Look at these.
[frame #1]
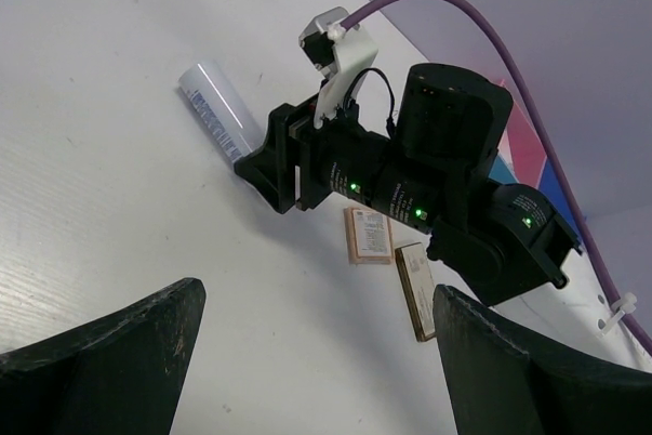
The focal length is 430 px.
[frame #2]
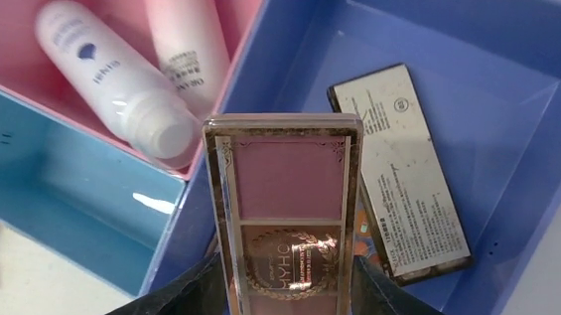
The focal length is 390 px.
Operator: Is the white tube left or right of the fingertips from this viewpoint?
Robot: Left.
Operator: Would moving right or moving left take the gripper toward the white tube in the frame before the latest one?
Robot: Left.
